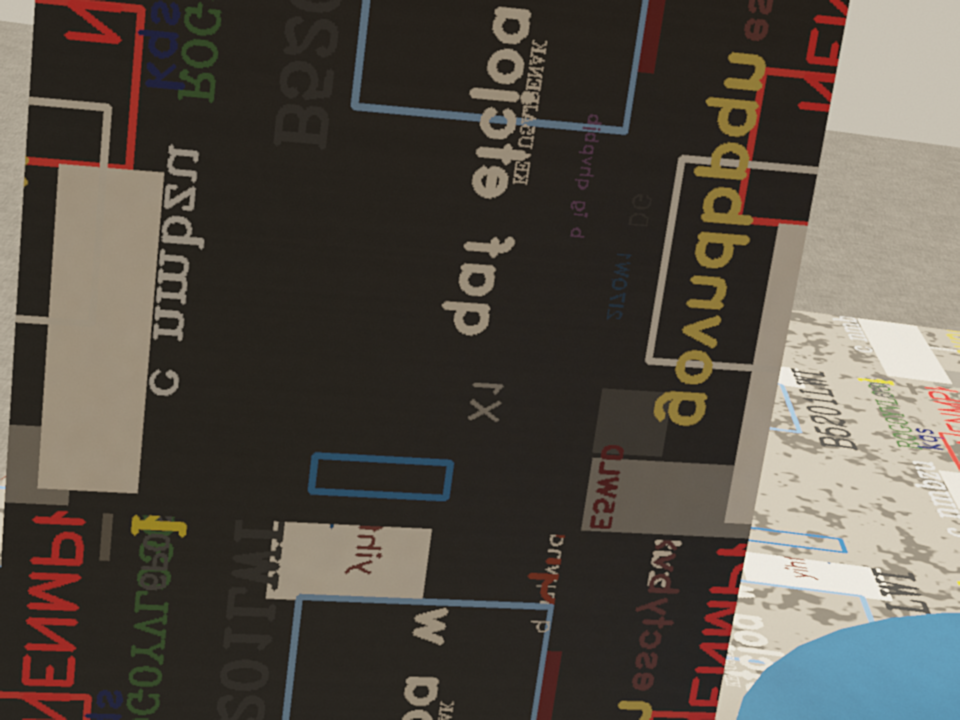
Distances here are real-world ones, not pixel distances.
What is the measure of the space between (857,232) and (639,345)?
3.708m

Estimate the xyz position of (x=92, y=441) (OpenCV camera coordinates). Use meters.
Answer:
(-0.091, 0.019, 0.479)

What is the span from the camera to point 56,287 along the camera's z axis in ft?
1.524

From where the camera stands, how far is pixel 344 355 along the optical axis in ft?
1.583

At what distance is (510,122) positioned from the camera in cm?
47.0

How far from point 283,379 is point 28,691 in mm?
100

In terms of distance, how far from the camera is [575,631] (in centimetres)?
51.8

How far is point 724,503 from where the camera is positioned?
0.514m

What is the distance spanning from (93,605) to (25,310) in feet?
0.250

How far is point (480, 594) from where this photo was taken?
510 mm

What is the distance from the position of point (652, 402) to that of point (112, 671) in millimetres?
147

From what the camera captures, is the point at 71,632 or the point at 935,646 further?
the point at 935,646

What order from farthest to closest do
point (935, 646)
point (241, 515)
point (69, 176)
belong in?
1. point (935, 646)
2. point (241, 515)
3. point (69, 176)

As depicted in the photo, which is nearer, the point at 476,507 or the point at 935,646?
the point at 476,507

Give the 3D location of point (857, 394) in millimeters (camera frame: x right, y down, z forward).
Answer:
(178, 16, 965)

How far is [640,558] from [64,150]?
0.573 feet

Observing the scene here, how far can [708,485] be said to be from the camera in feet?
1.677

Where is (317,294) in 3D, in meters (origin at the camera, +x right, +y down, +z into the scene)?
(-0.038, -0.015, 0.476)

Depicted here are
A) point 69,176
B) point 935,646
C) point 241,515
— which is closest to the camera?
point 69,176

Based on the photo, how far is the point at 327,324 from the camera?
18.86 inches

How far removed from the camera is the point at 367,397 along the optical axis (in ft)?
1.598

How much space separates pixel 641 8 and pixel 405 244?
77mm
